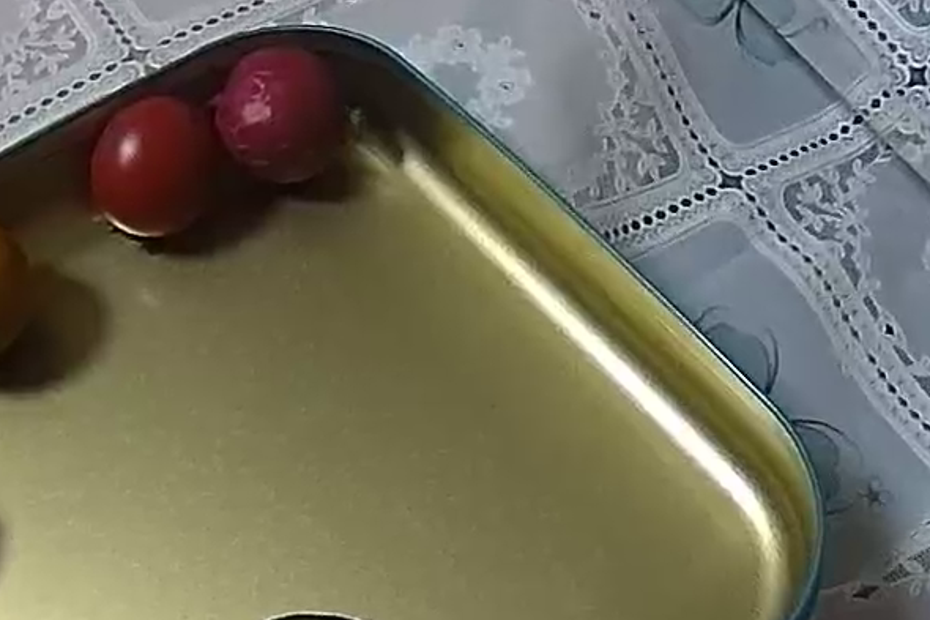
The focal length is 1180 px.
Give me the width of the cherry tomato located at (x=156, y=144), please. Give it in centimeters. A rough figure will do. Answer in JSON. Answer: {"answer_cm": 3}
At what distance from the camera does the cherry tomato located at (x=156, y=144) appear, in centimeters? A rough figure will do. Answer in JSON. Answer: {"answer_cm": 29}
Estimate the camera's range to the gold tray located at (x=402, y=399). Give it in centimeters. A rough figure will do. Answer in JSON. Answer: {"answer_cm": 28}
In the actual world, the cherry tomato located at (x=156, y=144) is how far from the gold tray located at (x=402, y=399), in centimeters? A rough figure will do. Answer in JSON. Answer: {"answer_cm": 9}
